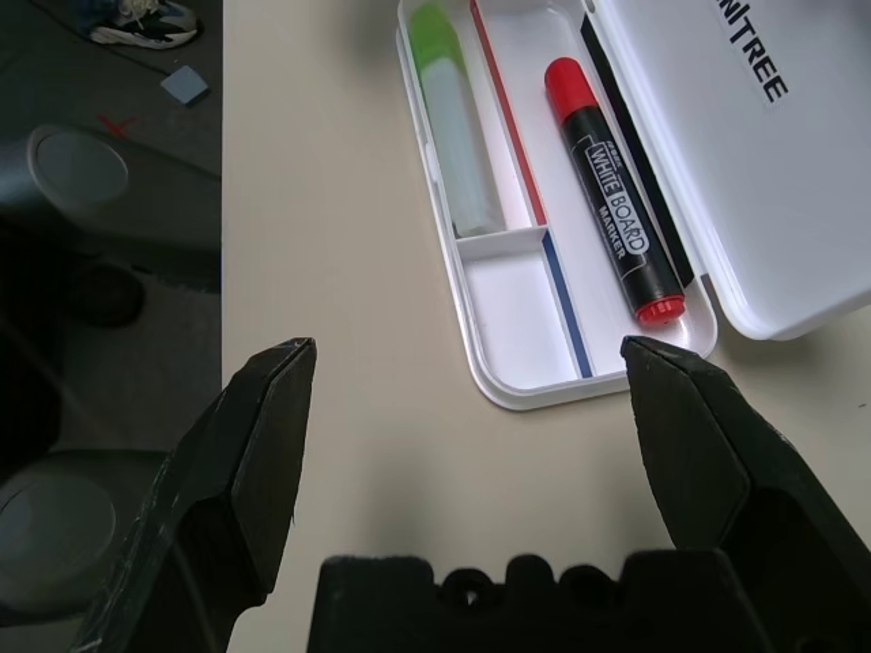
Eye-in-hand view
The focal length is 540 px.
Query: Tell me how wide the marker at column 648, row 279 is. (in centimetres)
Result: That'd be about 1.8 cm.
Query: I'd like the distance from the camera to the marker at column 648, row 279. (in centimetres)
Result: It's 19.0 cm away.
Query: camera to the small dark purplish eraser at column 185, row 85 distance pls
(in centimetres)
Result: It's about 118.2 cm away.
